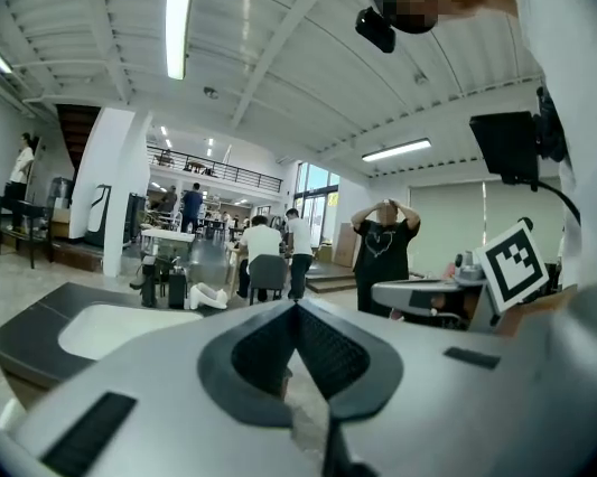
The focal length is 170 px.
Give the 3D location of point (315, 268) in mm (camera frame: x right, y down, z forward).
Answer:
(403, 717, 4054)

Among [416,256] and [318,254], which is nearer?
[416,256]

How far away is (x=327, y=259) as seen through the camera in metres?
5.001

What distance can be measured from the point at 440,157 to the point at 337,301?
334.1cm

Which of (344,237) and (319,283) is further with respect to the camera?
(344,237)

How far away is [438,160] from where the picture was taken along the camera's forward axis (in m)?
2.618

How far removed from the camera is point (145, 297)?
48.6cm

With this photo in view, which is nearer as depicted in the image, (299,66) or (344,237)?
(299,66)

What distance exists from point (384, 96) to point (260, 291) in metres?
3.000

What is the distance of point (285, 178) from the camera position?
520.4 centimetres

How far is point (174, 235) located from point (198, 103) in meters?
2.040

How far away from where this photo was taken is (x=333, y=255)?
16.443 feet

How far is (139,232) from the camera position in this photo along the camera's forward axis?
253.1cm

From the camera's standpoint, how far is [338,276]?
3.618 metres

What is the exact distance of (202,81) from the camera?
1.429 m

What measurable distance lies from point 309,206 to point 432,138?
378.3 centimetres

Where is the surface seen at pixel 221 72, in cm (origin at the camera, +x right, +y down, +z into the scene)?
(-90.7, -193.2, 131.9)
